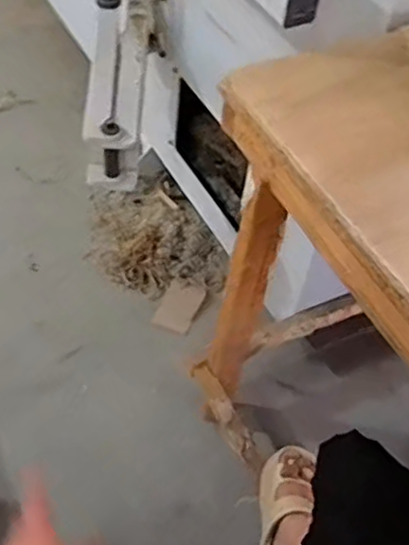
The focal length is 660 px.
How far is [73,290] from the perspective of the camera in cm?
145.1

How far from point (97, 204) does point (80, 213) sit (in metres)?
0.047

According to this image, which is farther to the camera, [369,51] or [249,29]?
[249,29]

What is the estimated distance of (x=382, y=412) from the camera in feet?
4.149

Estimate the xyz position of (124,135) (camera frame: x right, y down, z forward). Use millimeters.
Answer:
(-121, -206, 996)

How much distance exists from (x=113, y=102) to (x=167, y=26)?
0.346 metres

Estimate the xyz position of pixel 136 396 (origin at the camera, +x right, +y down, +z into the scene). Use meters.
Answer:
(-0.134, 0.246, 1.291)

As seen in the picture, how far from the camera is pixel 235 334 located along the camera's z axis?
1027 mm

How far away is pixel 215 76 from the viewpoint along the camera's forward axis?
48.27 inches

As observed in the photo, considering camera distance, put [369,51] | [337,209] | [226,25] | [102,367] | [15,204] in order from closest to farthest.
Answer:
1. [337,209]
2. [369,51]
3. [226,25]
4. [102,367]
5. [15,204]

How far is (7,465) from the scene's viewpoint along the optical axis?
116.0cm

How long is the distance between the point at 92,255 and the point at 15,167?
378 mm

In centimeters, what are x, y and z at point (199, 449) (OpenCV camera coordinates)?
(-1.0, 33.8, 124.8)

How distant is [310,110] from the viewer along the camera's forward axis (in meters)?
0.689

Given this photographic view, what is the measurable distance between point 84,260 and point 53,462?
0.502 metres

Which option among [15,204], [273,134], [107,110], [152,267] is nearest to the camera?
[273,134]

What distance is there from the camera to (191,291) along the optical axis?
146.2 centimetres

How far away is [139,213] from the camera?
1627mm

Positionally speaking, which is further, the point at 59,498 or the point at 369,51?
the point at 59,498

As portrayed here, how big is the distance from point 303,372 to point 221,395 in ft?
0.951

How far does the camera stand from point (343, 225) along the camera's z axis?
581 mm

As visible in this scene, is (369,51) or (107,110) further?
(107,110)

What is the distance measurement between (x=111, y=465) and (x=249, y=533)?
272 mm
